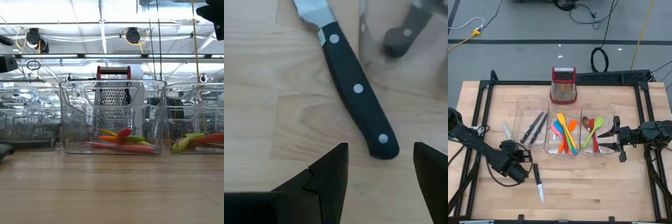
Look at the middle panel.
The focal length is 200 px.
pixel x=319, y=77 observed depth (cm) ... 14.7
the desk near x=229, y=118 observed depth (cm) ... 14.8
camera range to pixel x=397, y=215 (cm) ... 13.9
the black-handled knife near x=356, y=90 distance to camera (cm) ... 13.7
pixel x=311, y=103 depth estimate (cm) ... 14.7
depth at pixel x=238, y=70 (cm) ... 15.0
the black-handled knife near x=356, y=90 distance from pixel x=238, y=70 (cm) ... 8.4
